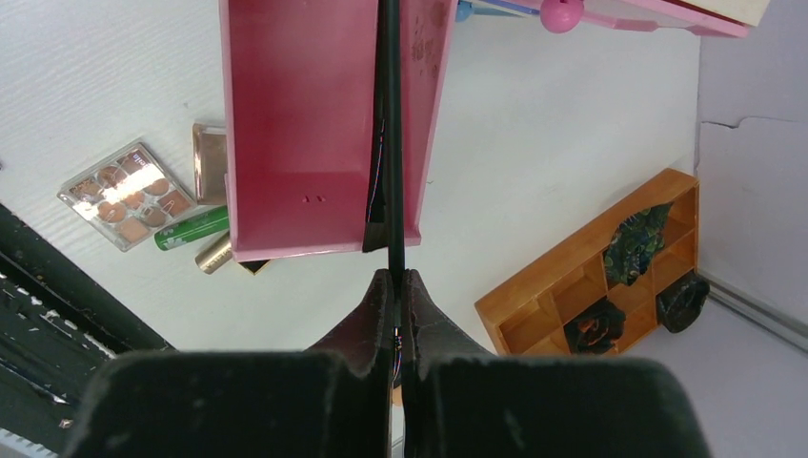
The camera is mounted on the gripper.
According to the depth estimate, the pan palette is 0.330 meters from the camera.
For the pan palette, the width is 0.074 meters.
